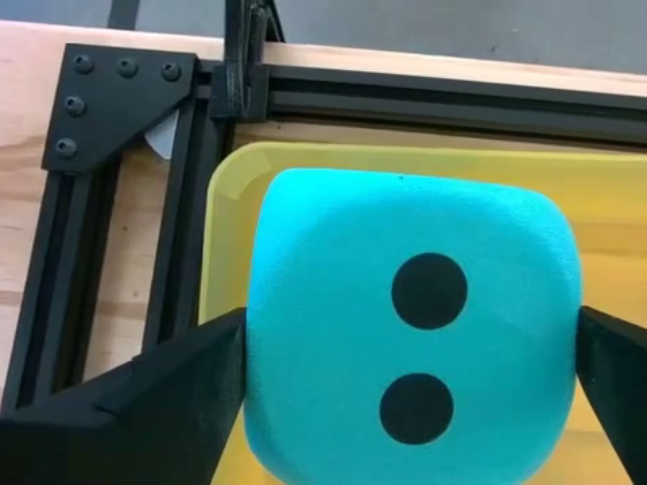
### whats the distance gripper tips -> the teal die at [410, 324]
1.3 centimeters.

